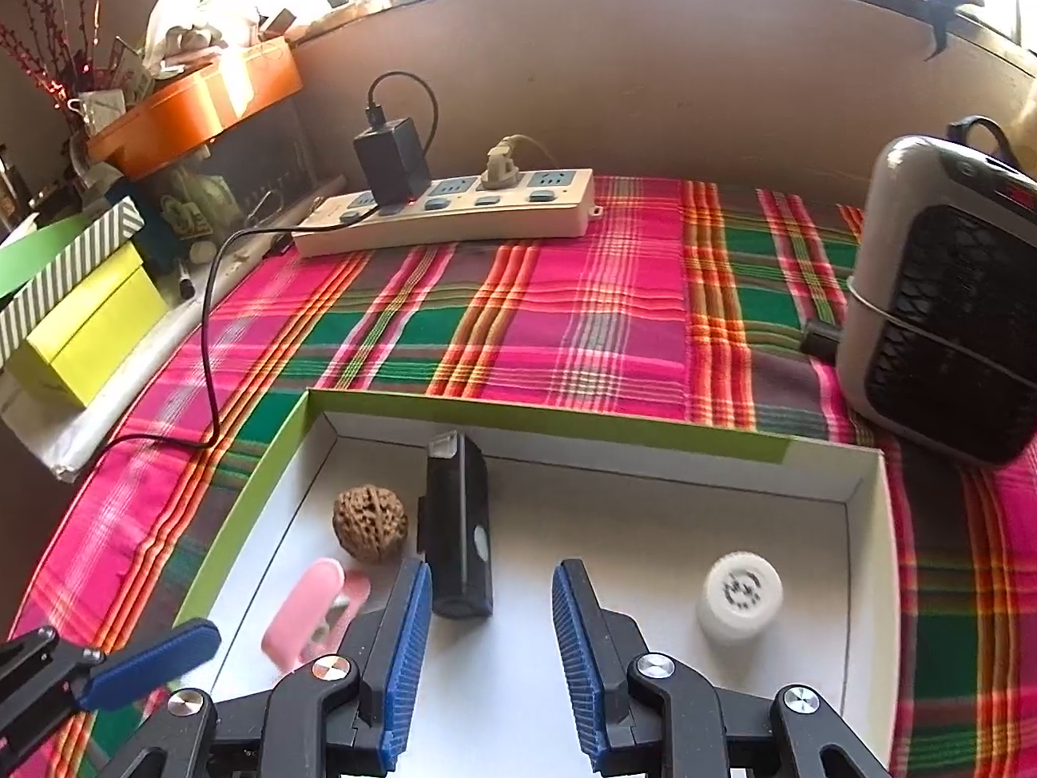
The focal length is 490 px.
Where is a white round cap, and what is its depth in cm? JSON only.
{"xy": [739, 597], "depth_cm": 13.4}
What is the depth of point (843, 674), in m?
0.122
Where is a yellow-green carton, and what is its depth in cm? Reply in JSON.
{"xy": [90, 330], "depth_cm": 33.9}
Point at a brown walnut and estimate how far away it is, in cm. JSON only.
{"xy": [370, 519], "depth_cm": 17.6}
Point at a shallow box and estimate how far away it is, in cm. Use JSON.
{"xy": [539, 413], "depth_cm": 17.8}
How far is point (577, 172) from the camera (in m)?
0.329
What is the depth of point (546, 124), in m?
0.410
